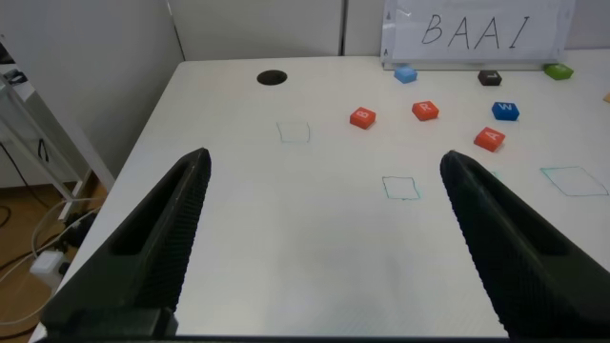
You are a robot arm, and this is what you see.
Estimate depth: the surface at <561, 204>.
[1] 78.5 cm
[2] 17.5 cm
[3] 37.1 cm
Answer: 3
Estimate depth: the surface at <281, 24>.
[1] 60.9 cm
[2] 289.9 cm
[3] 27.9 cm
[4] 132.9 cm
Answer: 1
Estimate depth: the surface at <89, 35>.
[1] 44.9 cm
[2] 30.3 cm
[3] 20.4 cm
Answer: 1
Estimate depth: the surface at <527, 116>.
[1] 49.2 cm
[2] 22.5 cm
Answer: 1
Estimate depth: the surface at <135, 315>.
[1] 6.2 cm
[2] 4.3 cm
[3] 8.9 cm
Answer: 1
